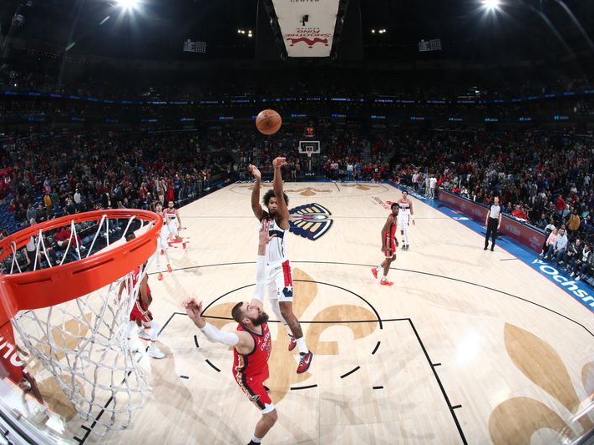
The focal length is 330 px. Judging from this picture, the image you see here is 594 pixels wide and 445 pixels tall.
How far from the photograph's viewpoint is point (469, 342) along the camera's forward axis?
4794mm

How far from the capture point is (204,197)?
1733 centimetres

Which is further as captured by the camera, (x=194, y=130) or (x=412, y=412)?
(x=194, y=130)

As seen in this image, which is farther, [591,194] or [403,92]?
[403,92]

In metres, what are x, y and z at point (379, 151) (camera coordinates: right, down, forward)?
(6.88, -5.89, 27.25)

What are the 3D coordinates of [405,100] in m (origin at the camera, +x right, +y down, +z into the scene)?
(9.31, -10.45, 28.08)

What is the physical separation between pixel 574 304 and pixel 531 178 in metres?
8.90

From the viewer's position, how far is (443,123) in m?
27.8

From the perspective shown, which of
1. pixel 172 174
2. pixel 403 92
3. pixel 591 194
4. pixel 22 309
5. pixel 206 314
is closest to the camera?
pixel 22 309

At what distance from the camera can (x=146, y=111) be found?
2657 cm

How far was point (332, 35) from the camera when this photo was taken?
27.6 ft

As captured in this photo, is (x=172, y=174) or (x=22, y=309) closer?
(x=22, y=309)

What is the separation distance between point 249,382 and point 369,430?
4.56ft

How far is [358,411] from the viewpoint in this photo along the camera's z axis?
3.54 metres

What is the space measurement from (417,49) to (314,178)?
558 inches

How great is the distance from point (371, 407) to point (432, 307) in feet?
9.28

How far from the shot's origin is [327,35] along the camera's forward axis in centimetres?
849

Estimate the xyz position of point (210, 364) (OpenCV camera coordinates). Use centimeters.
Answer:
(-115, 188, 438)

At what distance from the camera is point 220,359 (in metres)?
4.48

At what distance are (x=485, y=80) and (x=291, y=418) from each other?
24928mm

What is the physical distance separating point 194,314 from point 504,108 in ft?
83.0

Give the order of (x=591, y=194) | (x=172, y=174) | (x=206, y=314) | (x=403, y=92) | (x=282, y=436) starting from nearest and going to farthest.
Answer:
(x=282, y=436), (x=206, y=314), (x=591, y=194), (x=172, y=174), (x=403, y=92)

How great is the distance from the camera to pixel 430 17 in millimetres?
17242
